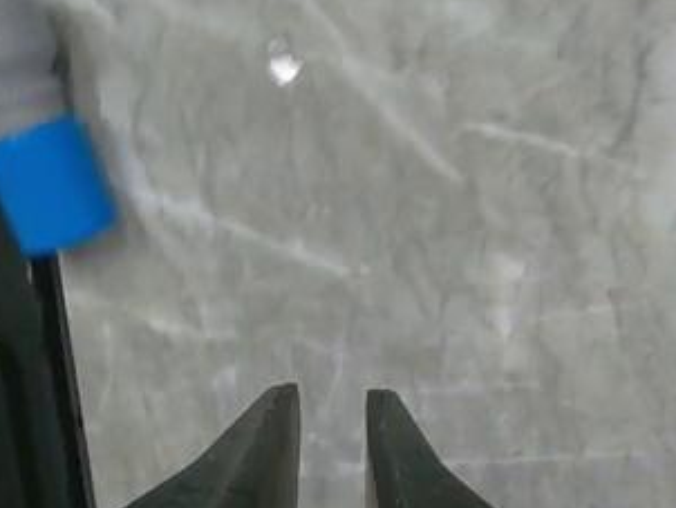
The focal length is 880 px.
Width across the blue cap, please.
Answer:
2.7 centimetres
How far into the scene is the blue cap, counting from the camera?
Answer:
23.0 centimetres
